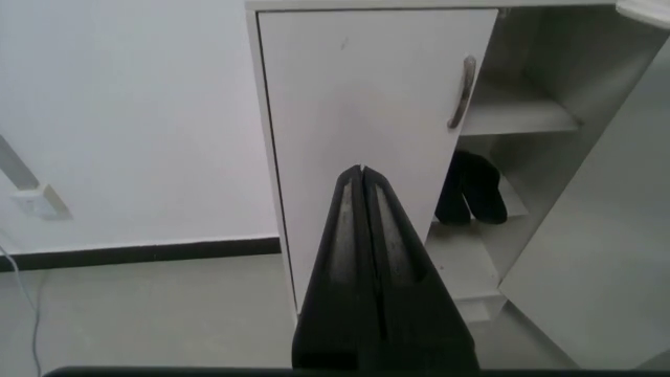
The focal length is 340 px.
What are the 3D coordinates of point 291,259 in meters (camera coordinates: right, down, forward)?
(-0.066, 0.105, 0.538)

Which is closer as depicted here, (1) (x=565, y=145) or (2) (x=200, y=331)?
(1) (x=565, y=145)

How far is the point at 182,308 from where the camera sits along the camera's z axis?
2.738 ft

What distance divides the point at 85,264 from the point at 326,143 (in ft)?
2.79

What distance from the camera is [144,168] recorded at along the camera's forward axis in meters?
0.71

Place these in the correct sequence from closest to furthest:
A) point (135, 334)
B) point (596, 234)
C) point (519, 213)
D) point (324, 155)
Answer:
point (324, 155)
point (596, 234)
point (519, 213)
point (135, 334)

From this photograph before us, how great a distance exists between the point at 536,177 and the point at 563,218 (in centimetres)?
10.0

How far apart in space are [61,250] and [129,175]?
34.6 centimetres

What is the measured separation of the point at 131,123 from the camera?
2.083 feet

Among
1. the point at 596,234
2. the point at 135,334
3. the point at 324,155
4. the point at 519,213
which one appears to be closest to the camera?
the point at 324,155

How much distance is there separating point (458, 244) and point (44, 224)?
3.191ft

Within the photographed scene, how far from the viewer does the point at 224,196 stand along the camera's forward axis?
78.7cm

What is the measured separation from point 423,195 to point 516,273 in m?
0.34

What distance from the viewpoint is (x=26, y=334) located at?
0.80m

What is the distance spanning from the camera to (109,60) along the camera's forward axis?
0.55 metres

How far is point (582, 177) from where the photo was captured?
1.639 ft

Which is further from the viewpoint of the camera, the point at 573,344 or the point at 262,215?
the point at 262,215

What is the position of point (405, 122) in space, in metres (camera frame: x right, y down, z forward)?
(0.081, -0.079, 0.386)

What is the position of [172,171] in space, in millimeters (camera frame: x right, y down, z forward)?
(-340, -44, 722)

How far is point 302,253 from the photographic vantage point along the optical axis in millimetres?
532

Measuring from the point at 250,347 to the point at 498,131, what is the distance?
677 mm

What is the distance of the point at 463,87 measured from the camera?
1.194 ft

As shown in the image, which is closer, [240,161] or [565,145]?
[565,145]
